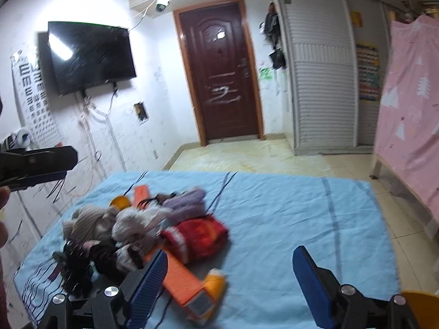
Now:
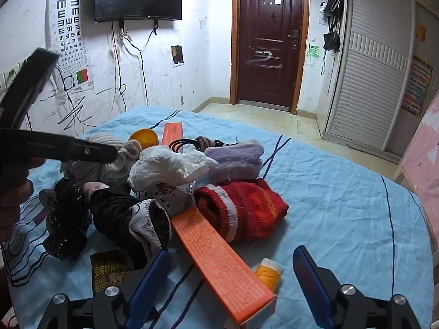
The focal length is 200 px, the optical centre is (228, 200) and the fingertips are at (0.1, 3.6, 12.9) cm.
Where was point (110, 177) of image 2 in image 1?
[102, 236]
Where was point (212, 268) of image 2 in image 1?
[171, 282]
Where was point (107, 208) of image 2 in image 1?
[101, 255]
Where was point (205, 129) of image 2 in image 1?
[167, 184]
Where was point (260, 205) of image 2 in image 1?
[204, 233]
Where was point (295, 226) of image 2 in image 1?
[239, 242]
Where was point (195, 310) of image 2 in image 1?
[170, 313]
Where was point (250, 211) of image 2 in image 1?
[195, 239]
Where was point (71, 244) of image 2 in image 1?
[81, 287]
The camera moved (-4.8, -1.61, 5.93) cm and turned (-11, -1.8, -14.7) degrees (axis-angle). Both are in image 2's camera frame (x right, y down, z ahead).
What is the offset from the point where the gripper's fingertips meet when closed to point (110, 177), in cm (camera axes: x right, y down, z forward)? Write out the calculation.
In image 1: (102, 236)
Lens distortion: too large to triangulate
Estimated depth ~ 18.9 cm
Right of the camera ~ -12.9 cm
Down from the camera ~ -2.5 cm
Offset = (right, down, depth) - fingertips = (-12.9, -2.5, 18.9) - (0.1, 3.6, 12.9) = (-13.0, -6.1, 6.0) cm
Would the fingertips close on that exact spot? no
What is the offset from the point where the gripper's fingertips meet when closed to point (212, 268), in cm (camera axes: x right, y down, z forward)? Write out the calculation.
In image 1: (171, 282)
Lens distortion: too large to triangulate
Estimated depth ~ 10.5 cm
Right of the camera = (x - centre x) * depth / focal length = (212 - 228) * 10.5 / 200 = -0.8 cm
Down from the camera = (y - centre y) * depth / focal length = (268 - 200) * 10.5 / 200 = 3.6 cm
Offset = (right, down, depth) - fingertips = (-0.8, 3.6, 10.5) - (0.1, 3.6, 12.9) = (-0.9, 0.0, -2.4) cm
Would the fingertips close on that exact spot? yes
